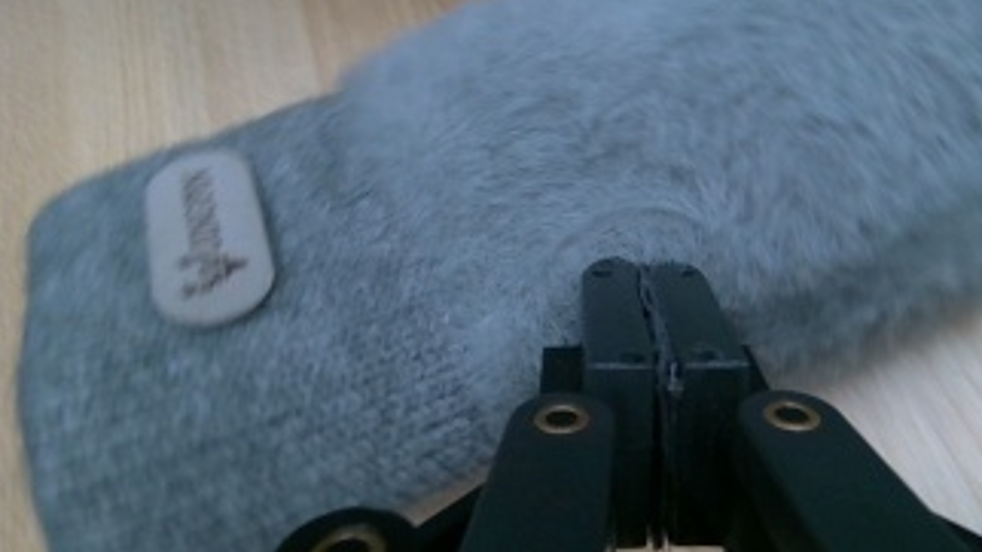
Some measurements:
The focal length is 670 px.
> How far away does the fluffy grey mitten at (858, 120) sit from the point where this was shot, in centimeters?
11.2 cm
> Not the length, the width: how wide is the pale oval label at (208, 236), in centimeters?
2.1 cm
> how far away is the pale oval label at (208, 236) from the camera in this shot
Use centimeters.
12.4 cm
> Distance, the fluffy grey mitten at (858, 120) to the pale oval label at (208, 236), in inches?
4.7 in
